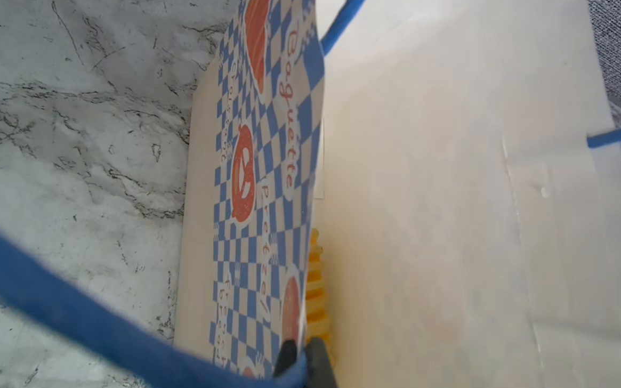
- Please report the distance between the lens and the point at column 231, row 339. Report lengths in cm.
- 14.9 centimeters.
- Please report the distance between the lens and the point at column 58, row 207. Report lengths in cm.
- 28.1 centimeters.
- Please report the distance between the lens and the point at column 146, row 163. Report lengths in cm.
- 31.5 centimeters.
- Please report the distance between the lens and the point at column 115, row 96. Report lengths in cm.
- 30.8 centimeters.
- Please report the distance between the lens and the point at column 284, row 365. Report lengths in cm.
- 8.7 centimeters.
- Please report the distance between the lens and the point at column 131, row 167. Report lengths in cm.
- 31.0 centimeters.
